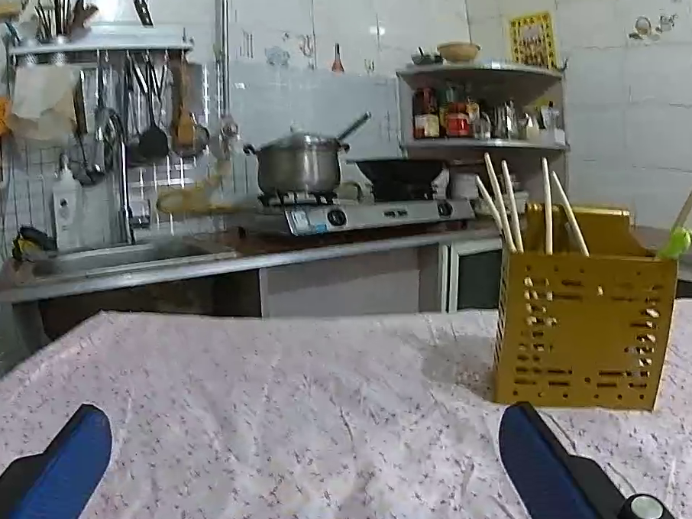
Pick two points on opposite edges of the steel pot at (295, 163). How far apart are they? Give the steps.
Actual span: about 18.0 cm
Opposite edges: (308, 133), (324, 193)
Span in pixels = sqrt((324 - 308)^2 + (193 - 133)^2) = 62 px
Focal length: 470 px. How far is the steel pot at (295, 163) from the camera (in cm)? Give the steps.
Depth = focal length * actual span / span in pixels = 470 * 18.0 / 62 = 136.5 cm
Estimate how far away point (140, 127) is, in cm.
132.5
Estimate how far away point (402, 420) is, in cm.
34.5
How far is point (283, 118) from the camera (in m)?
1.678
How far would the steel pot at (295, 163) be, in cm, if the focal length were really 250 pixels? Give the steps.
Depth = focal length * actual span / span in pixels = 250 * 18.0 / 62 = 72.6 cm
